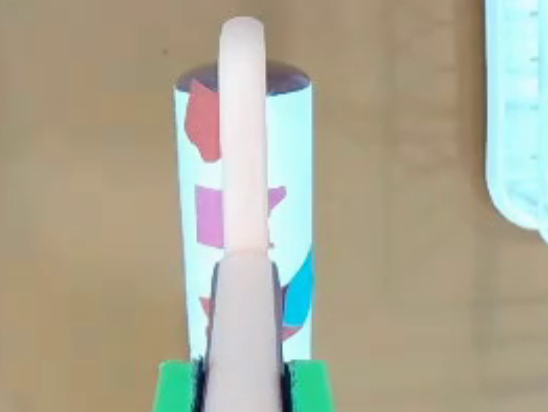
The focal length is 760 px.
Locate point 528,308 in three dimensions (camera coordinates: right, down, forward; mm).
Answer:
(152, 61, 433)

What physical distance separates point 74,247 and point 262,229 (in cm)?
25.3

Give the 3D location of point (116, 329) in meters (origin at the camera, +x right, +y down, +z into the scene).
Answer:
(-0.087, 0.068, 0.408)

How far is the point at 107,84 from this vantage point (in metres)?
0.386

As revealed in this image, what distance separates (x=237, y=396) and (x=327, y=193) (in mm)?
282

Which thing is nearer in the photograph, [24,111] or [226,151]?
[226,151]

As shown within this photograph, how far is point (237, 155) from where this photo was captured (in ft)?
0.538

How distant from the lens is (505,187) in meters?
0.410

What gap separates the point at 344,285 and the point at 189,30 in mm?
162

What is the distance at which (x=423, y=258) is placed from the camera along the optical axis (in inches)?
16.60

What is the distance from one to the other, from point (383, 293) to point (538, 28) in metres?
0.175

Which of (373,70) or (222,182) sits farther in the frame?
(373,70)

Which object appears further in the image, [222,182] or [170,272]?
[170,272]

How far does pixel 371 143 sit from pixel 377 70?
40 mm

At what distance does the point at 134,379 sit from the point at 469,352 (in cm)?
19.4

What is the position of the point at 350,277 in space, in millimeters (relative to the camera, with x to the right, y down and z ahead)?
(43, 39, 418)

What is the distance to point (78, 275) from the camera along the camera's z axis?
1.313ft

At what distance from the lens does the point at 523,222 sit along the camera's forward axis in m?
0.411

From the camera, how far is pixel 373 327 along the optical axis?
1.391ft

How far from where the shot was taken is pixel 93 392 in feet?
1.349

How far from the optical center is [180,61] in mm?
388
